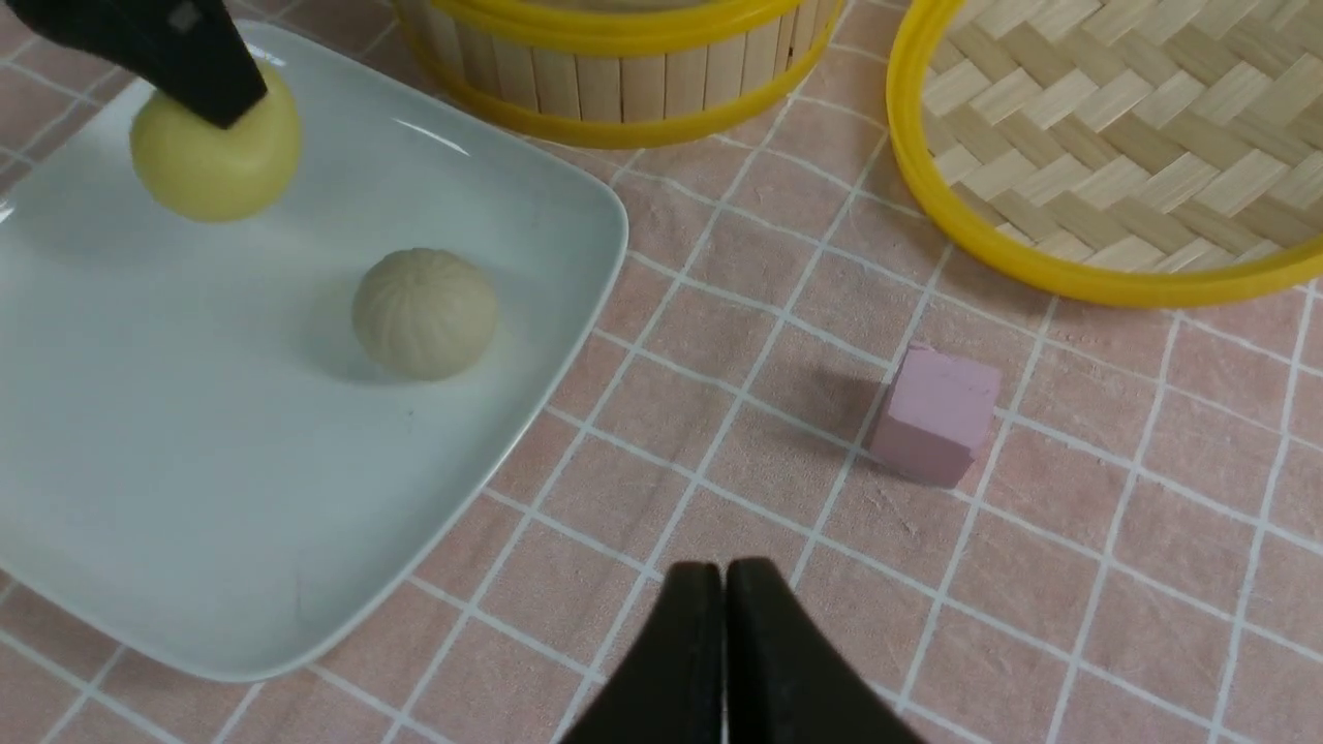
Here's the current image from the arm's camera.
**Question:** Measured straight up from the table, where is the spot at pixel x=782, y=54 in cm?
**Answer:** Approximately 2.8 cm

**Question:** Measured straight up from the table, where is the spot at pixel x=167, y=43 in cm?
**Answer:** Approximately 11.6 cm

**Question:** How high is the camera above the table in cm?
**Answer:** Approximately 32.5 cm

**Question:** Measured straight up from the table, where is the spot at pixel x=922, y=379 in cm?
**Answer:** Approximately 3.5 cm

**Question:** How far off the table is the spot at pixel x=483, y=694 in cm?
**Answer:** Approximately 0.0 cm

